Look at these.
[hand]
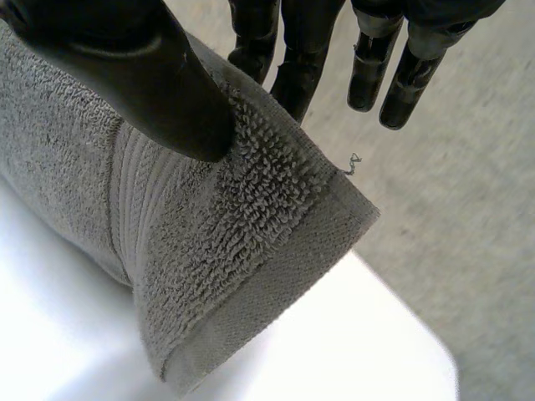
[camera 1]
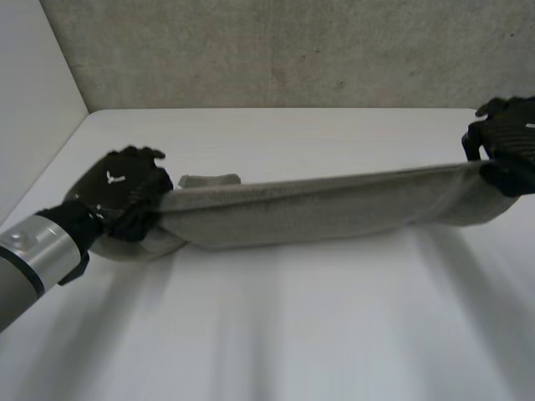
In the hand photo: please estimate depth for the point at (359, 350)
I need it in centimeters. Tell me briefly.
The point at (359, 350) sits about 48.3 cm away.
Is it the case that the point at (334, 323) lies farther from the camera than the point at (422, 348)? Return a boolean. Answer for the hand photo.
False
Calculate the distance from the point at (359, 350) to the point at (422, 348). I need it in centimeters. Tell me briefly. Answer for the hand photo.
It comes to 20.1 cm.
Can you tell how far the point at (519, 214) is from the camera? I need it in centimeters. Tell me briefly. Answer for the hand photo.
56.2 cm from the camera.
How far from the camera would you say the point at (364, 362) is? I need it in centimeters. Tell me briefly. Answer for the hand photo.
About 46.9 cm.
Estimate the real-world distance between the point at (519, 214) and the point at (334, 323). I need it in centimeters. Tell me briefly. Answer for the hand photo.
Approximately 37.8 cm.
